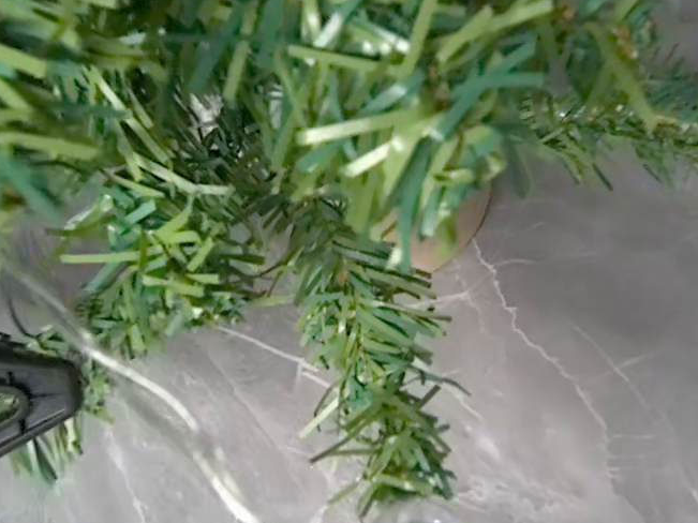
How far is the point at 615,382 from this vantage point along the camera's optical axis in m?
0.28

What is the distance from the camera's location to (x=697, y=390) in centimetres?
26.9

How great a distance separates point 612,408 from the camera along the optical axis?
0.907ft

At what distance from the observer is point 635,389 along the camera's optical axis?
0.28 metres

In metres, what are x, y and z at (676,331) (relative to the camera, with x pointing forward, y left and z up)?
(0.279, -0.127, -0.025)

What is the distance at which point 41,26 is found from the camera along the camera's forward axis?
9.7 centimetres

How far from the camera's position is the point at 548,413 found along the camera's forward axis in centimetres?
28.3

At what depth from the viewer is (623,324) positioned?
286 millimetres

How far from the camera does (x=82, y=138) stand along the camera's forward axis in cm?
11.0

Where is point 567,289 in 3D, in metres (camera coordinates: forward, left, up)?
(0.297, -0.091, -0.010)

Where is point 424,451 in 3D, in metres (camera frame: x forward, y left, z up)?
(0.181, -0.019, -0.044)

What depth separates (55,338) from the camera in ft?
0.72
